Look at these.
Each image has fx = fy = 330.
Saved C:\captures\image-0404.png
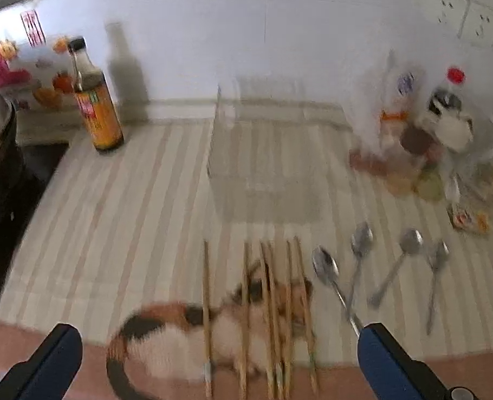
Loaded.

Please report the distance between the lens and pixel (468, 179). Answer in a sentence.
Pixel (468, 179) sits 54.8 cm from the camera.
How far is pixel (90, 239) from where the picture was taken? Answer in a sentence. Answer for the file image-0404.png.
Looking through the camera, pixel (90, 239) is about 48.8 cm away.
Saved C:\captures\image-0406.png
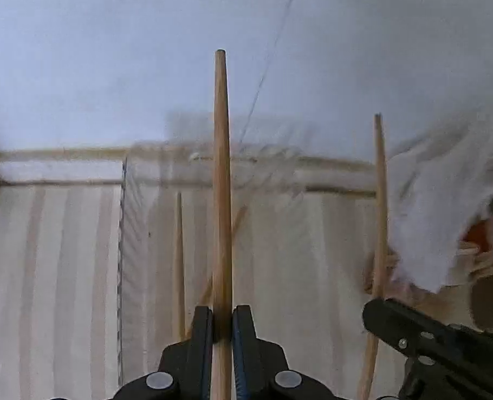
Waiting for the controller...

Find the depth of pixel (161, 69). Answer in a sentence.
The camera is separated from pixel (161, 69) by 21.2 cm.
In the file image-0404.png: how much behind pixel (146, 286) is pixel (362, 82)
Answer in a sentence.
From the camera, pixel (362, 82) is more distant than pixel (146, 286) by 10.0 cm.
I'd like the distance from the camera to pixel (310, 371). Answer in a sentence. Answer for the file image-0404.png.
The camera is separated from pixel (310, 371) by 37.1 cm.
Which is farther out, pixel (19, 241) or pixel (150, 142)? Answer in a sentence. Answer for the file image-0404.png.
Depth comparison of pixel (19, 241) and pixel (150, 142): the farther is pixel (150, 142).
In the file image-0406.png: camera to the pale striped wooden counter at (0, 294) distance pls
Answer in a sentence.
Measured from the camera, the pale striped wooden counter at (0, 294) is 25.8 cm away.
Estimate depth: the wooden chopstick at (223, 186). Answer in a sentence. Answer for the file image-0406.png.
From the look of it, the wooden chopstick at (223, 186) is 13.8 cm from the camera.
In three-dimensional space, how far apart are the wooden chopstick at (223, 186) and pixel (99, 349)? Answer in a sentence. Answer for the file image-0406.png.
The 3D distance between the wooden chopstick at (223, 186) and pixel (99, 349) comes to 22.9 cm.
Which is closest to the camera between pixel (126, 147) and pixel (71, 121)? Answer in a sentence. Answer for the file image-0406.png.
Between pixel (126, 147) and pixel (71, 121), the lens is nearest to pixel (71, 121).
